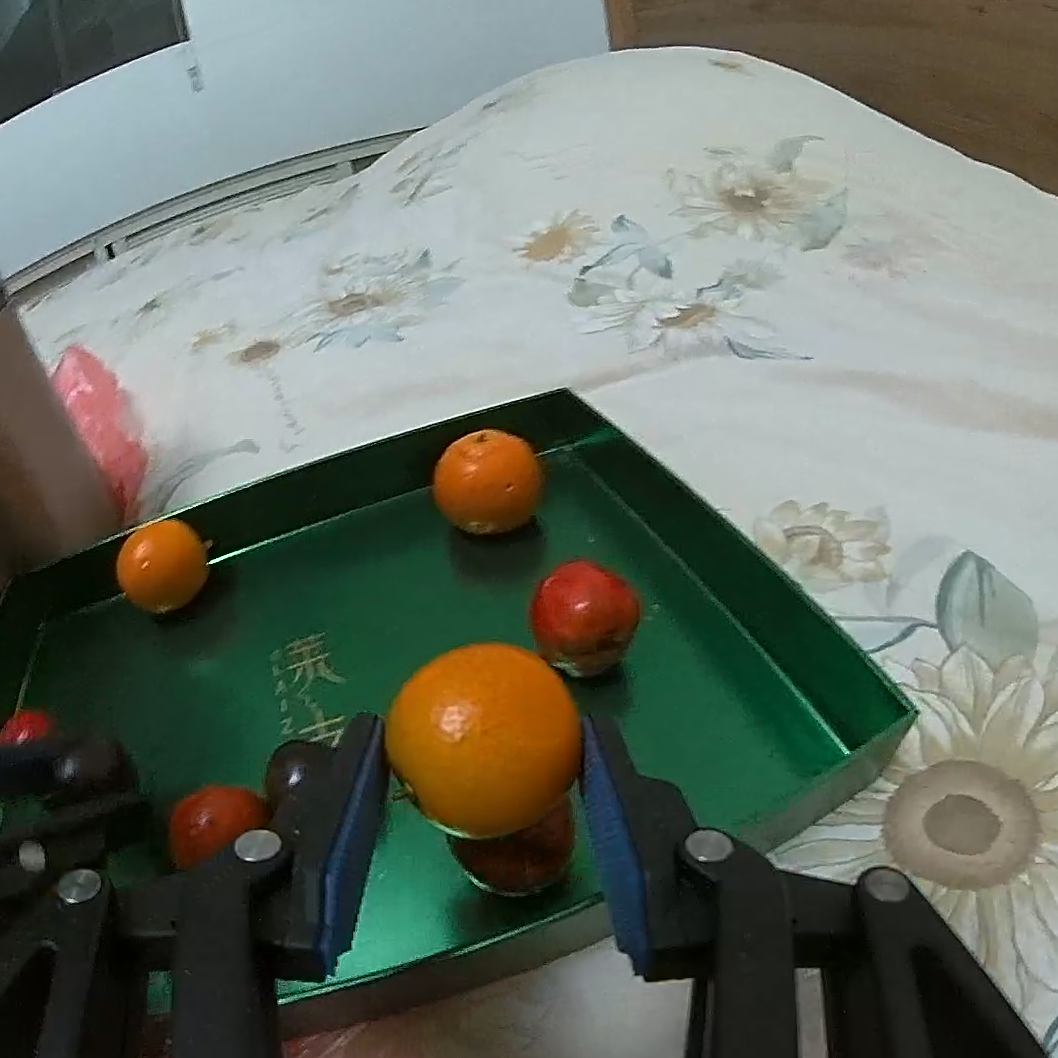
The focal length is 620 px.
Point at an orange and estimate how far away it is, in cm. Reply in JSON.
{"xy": [485, 735], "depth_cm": 10.2}
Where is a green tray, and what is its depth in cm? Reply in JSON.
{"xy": [340, 581], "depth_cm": 24.9}
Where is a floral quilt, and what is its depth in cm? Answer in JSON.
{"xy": [1001, 419], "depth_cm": 23.5}
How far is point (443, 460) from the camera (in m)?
0.253
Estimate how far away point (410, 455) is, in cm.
28.2
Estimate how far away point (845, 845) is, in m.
0.134
